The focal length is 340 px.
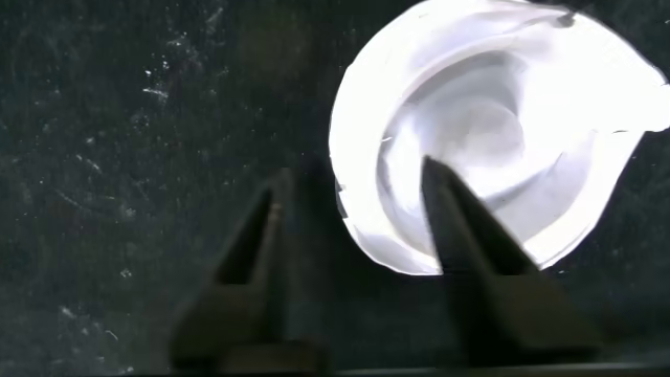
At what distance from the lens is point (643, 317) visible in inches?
7.37

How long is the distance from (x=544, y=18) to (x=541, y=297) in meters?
0.07

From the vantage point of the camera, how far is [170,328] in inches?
6.95

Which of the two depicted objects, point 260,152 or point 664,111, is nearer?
point 664,111

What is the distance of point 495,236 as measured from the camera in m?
0.08

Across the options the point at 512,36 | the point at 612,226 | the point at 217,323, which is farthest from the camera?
the point at 612,226

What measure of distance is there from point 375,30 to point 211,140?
75mm

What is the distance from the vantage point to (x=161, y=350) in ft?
0.60

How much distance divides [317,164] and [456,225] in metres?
0.07

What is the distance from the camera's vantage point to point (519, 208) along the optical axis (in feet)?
0.42

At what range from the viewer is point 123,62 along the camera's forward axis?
0.403 ft

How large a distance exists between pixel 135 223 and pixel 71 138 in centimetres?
4.3

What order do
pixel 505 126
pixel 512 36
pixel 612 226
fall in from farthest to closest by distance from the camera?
pixel 612 226, pixel 505 126, pixel 512 36

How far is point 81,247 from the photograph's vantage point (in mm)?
155

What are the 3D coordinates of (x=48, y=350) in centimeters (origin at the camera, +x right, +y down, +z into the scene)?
(-15.1, 8.8, 18.1)

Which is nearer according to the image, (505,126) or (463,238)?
(463,238)

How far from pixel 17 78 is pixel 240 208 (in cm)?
9.5

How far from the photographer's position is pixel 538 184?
126 millimetres

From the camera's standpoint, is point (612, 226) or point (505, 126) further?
point (612, 226)

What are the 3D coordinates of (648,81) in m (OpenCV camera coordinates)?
(0.087, -0.029, 0.092)

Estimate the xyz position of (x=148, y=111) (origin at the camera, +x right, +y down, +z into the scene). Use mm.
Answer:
(-70, -29, 131)

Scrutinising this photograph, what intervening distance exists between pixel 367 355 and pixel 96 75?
0.19 m

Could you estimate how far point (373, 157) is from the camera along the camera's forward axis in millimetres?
109
